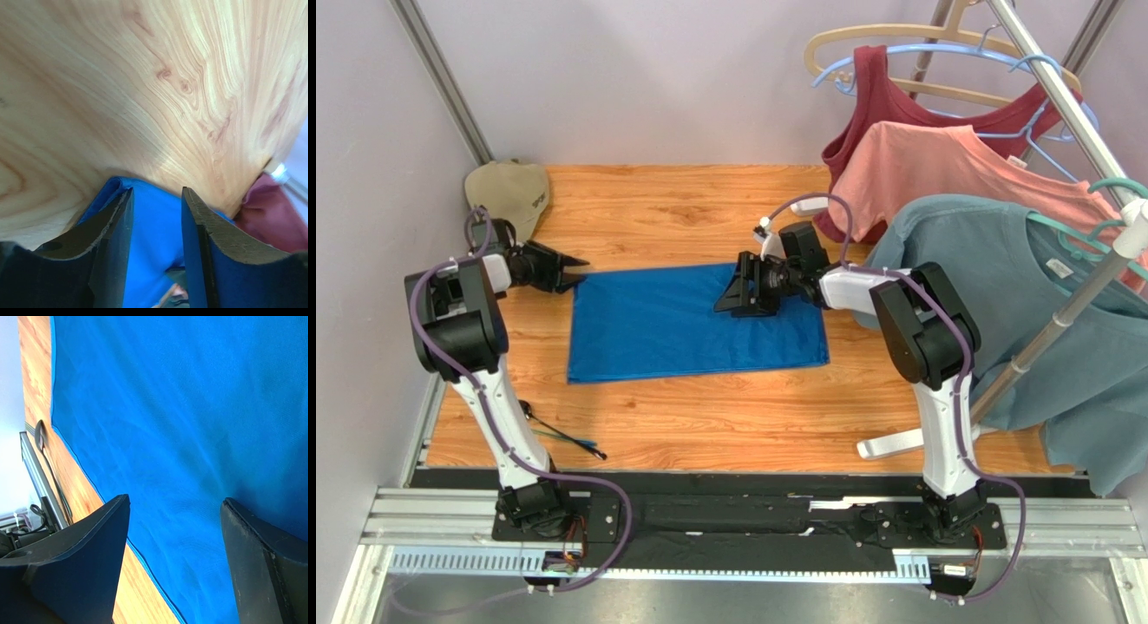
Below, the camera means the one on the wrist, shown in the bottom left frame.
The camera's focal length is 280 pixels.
Input: left or right of the jaws: the napkin at column 267, row 406
Output: right
